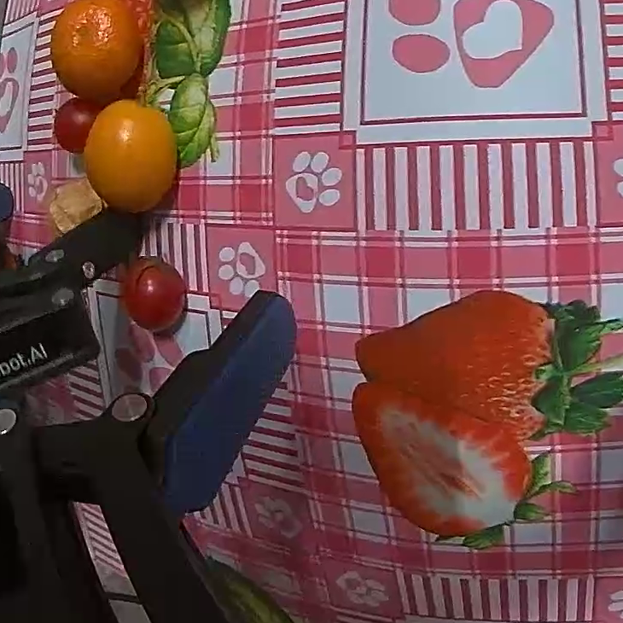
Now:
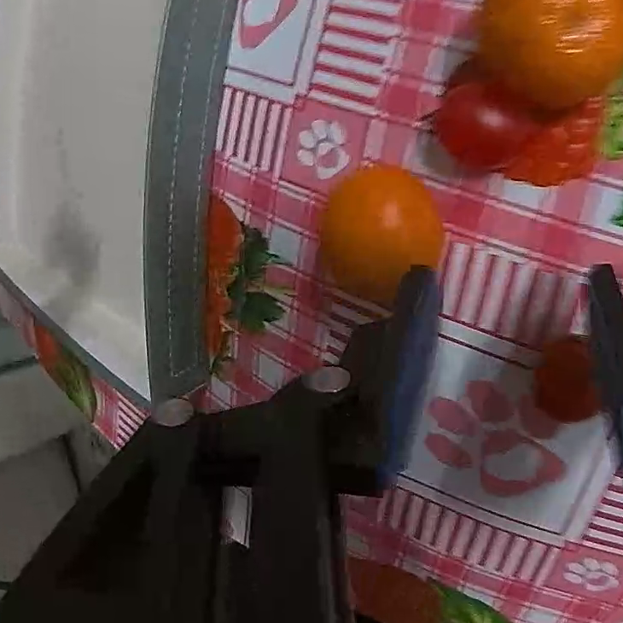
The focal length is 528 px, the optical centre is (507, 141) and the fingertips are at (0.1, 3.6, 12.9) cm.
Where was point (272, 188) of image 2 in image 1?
[22, 221]
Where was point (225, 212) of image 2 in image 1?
[7, 251]
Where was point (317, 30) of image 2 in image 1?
[27, 105]
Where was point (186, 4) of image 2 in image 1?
out of view
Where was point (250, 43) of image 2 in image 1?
[2, 129]
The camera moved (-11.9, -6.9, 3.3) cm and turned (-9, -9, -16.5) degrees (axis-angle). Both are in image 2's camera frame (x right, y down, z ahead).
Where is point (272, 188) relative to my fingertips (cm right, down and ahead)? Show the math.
Same point in image 1: (22, 221)
Lens distortion: too large to triangulate
Depth ≈ 16.7 cm
Right of the camera ≈ -8.0 cm
Down from the camera ≈ 1.6 cm
Offset = (right, down, depth) − fingertips = (-8.0, 1.6, 16.7) − (0.1, 3.6, 12.9) = (-8.1, -2.0, 3.8) cm
Between the fingers? no
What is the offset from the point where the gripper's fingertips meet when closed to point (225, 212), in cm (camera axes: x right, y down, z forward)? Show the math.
Same point in image 1: (7, 251)
Lens distortion: too large to triangulate
Depth ≈ 17.3 cm
Right of the camera ≈ -10.4 cm
Down from the camera ≈ 2.6 cm
Offset = (right, down, depth) − fingertips = (-10.4, 2.6, 17.3) − (0.1, 3.6, 12.9) = (-10.5, -1.0, 4.4) cm
Between the fingers? no
